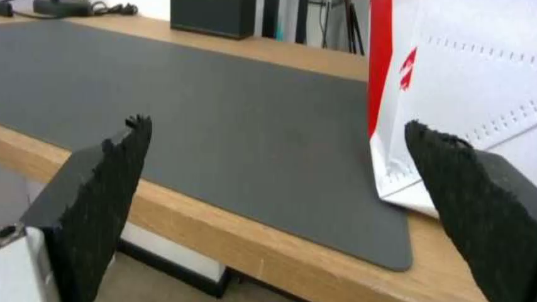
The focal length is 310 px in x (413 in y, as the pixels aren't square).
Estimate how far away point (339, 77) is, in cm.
57.8
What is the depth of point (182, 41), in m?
0.715
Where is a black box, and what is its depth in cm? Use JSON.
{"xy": [207, 9], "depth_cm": 78.2}
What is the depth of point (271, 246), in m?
0.227
